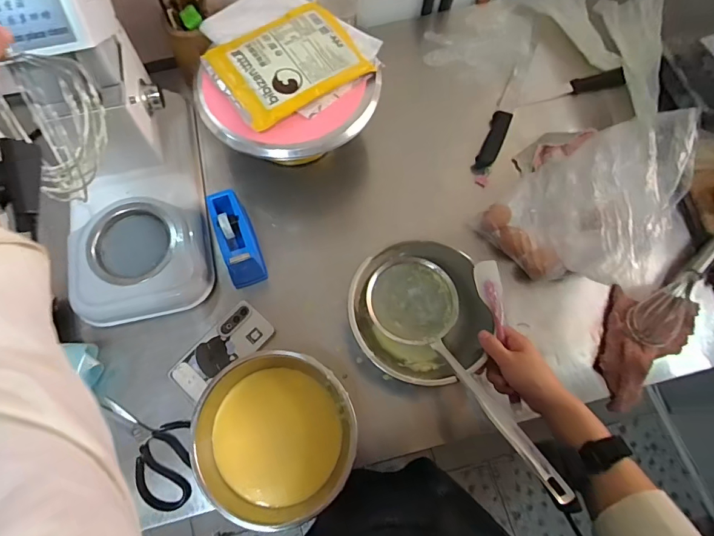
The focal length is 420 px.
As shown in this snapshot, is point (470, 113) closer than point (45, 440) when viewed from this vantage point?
No

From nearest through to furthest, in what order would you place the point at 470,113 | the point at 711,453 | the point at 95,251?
the point at 95,251 → the point at 470,113 → the point at 711,453

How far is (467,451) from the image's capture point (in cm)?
112.3

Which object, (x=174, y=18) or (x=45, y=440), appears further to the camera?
(x=174, y=18)

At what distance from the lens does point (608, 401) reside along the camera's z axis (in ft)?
2.159

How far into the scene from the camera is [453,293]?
25.57 inches

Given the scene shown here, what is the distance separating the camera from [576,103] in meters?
0.871

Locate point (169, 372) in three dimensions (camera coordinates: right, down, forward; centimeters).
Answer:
(-27.9, 15.6, 60.8)

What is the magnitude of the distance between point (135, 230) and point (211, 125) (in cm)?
20.5

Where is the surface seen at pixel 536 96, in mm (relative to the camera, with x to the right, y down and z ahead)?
(360, -348, 893)

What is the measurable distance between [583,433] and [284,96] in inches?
23.07

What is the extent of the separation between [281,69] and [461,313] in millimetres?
467

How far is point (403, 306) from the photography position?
0.686 meters

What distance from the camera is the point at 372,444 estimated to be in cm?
62.9

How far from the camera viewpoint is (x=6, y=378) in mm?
196

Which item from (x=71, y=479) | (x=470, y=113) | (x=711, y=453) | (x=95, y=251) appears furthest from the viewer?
(x=711, y=453)

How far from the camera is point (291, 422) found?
0.608 metres

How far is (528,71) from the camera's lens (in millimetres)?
886

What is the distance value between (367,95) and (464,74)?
275 millimetres

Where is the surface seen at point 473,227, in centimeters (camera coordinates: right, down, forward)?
(19.6, -6.8, 74.0)

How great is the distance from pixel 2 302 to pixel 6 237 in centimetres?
5.6

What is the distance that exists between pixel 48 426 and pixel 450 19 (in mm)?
1003
